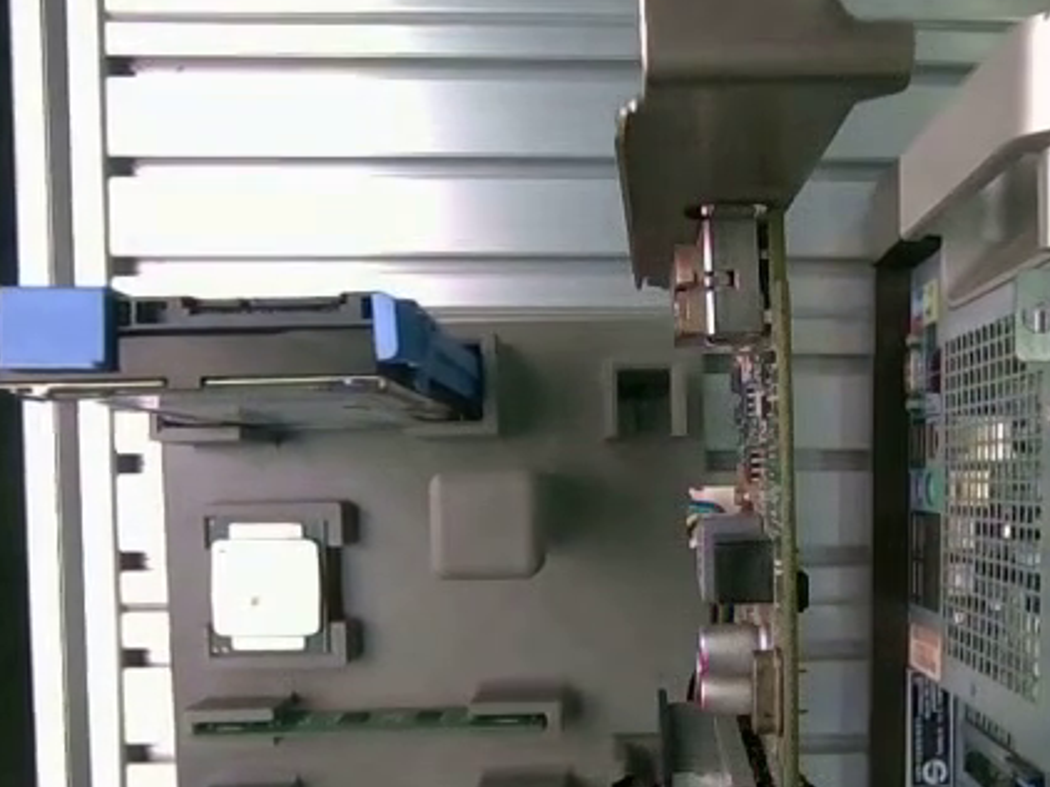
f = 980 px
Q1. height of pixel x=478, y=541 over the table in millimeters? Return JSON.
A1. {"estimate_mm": 140}

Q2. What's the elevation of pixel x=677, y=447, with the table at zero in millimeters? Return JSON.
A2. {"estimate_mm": 0}

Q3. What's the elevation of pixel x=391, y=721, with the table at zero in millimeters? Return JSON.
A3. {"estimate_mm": 20}

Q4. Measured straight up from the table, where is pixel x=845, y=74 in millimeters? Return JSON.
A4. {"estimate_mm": 300}

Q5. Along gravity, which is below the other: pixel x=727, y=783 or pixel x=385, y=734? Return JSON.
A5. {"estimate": "pixel x=385, y=734"}

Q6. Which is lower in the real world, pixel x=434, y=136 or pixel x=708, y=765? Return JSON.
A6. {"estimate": "pixel x=434, y=136"}

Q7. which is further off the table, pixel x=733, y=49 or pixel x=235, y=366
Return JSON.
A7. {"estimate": "pixel x=733, y=49"}

